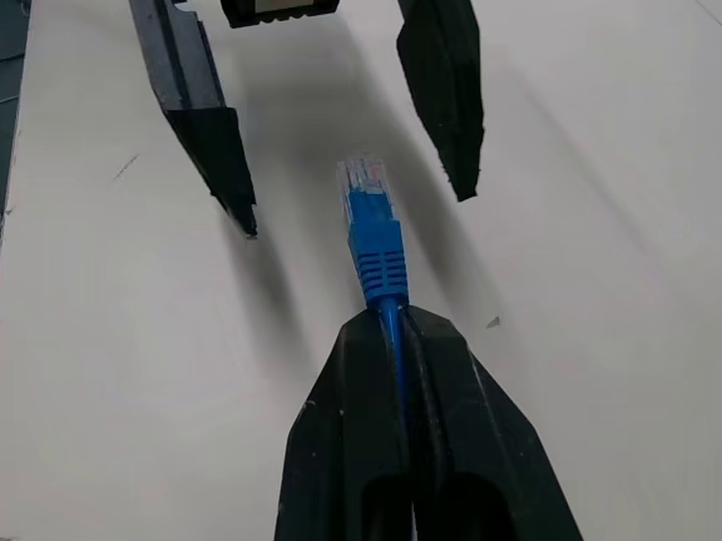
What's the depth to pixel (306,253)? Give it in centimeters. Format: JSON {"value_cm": 18.3}
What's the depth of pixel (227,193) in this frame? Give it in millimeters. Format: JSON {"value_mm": 116}
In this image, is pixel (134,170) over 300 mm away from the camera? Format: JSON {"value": false}
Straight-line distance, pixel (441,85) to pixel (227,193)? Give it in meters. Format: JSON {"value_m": 0.062}
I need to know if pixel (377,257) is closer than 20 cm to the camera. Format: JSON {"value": true}
